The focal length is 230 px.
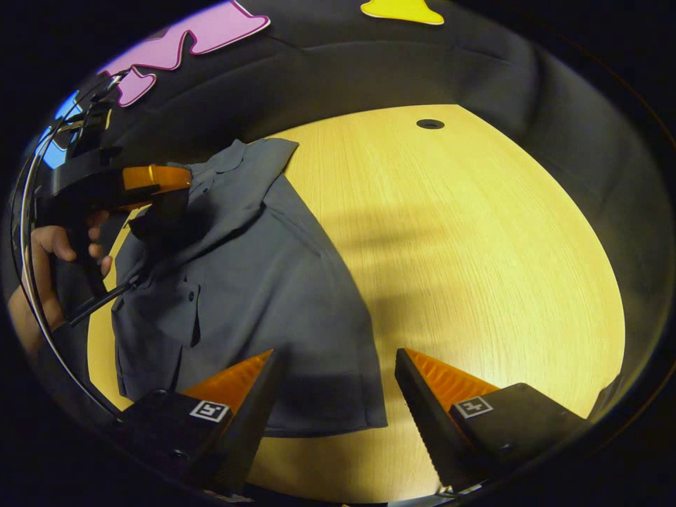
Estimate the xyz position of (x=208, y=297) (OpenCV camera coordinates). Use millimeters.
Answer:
(-159, 60, 240)

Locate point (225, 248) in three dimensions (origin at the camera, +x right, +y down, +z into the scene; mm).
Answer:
(-153, -8, 283)

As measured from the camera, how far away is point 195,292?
0.804 ft

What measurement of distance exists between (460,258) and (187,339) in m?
0.312

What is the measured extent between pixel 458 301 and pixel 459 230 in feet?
0.290

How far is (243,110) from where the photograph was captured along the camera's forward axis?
0.377m

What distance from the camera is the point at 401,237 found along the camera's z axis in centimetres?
23.0

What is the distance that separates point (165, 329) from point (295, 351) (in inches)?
7.30

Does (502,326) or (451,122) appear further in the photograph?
(451,122)

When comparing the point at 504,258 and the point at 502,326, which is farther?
the point at 504,258

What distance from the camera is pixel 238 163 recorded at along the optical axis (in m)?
0.427

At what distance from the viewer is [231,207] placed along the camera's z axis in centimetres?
31.1

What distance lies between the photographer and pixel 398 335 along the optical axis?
6.90 inches

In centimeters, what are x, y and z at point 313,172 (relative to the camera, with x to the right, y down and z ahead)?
(-3.8, -14.5, 33.7)

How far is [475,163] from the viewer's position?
10.54 inches

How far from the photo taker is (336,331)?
0.183 m

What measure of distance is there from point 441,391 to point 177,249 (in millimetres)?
391

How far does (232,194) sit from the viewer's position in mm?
342

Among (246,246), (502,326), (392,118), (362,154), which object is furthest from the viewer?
(392,118)

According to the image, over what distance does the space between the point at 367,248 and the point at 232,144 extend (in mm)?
485

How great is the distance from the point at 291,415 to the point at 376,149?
1.367ft

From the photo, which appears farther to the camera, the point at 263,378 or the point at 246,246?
the point at 246,246

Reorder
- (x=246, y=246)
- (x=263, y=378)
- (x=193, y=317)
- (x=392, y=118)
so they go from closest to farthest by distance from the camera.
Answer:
1. (x=263, y=378)
2. (x=193, y=317)
3. (x=246, y=246)
4. (x=392, y=118)
